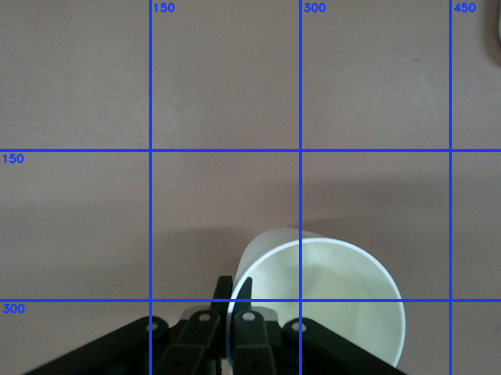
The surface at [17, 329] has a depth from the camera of 27.0 centimeters.
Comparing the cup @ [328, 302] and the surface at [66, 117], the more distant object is the surface at [66, 117].
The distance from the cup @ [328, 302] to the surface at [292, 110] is 15.2 centimeters.
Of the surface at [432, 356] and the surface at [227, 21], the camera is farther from the surface at [432, 356].
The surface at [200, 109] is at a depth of 25.2 centimeters.
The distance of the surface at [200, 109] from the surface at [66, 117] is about 11.2 centimeters.
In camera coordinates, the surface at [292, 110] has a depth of 25.5 centimeters.
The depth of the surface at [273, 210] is 26.4 centimeters.
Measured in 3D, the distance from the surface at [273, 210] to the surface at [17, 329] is 25.2 centimeters.
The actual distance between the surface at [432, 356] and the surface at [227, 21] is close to 35.5 centimeters.
